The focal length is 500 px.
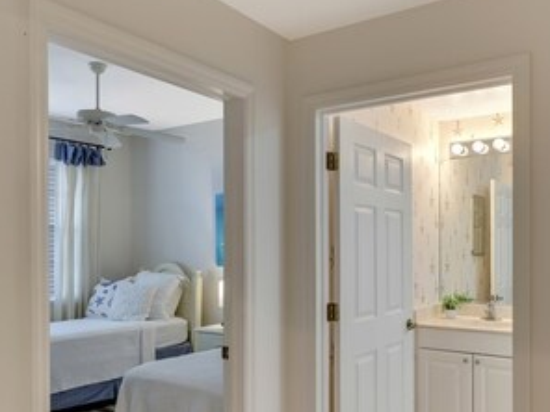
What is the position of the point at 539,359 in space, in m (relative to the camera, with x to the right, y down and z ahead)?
(0.97, 0.56, 1.72)

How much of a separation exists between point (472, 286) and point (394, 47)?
229 centimetres

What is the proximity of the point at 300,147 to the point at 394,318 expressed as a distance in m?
1.15

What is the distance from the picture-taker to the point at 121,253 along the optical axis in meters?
6.06

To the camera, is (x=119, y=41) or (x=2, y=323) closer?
(x=2, y=323)

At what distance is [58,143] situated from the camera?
5.41 metres

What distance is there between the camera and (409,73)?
2138mm

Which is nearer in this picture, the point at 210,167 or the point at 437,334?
the point at 437,334

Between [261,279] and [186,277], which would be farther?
[186,277]

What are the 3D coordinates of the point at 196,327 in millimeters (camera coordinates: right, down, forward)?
(-806, 1293, 5254)

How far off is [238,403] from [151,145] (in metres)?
4.45

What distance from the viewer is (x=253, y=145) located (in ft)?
7.41

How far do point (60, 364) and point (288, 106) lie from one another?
299cm

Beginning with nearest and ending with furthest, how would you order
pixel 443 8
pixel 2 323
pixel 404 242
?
1. pixel 2 323
2. pixel 443 8
3. pixel 404 242

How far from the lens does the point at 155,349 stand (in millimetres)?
4808

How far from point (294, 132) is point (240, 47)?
0.45 m

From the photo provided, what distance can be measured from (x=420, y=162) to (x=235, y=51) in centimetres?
201

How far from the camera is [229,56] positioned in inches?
86.6

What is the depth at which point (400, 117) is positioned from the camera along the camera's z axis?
328 cm

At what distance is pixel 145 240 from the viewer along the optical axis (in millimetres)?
6051

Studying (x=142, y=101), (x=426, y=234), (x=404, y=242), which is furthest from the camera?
(x=142, y=101)

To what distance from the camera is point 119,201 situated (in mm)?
6074

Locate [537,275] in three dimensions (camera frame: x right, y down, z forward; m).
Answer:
(0.97, 0.26, 1.76)
